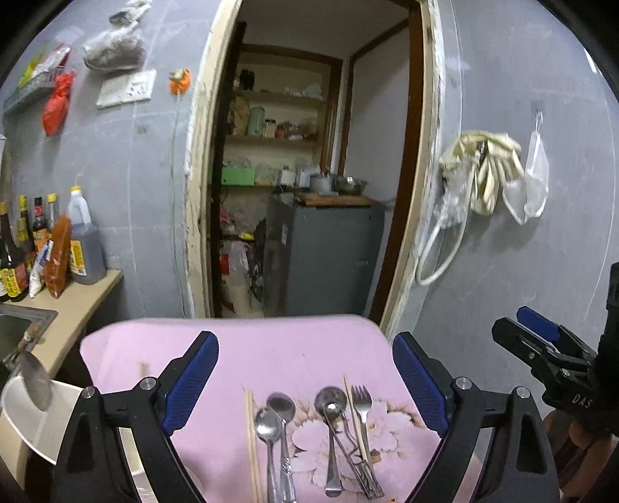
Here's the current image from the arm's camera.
- How much greater is the camera distance to the pink flowered cloth at 271,348 than to the chopstick at 253,445? Round it.
- 15 centimeters
- Would you say the point at 382,116 or the fork at 362,406 is farther from the camera?
- the point at 382,116
- camera distance: the point at 394,167 less than the point at 405,210? Answer yes or no.
- no
- Please determine how far apart the fork at 362,406 and the chopstick at 253,445 are. Round it.
- 15 centimeters
- Range to the point at 303,293? Round it.
- 116 centimeters
- So how far away from us is the point at 280,110 in this picture? Round it.
- 161 centimeters
- Compare the depth of the point at 247,293 and the point at 391,313; which is closer to the camera?
- the point at 391,313
- What distance is there between the pink flowered cloth at 271,348 and the point at 247,293? Round it.
- 133 centimeters
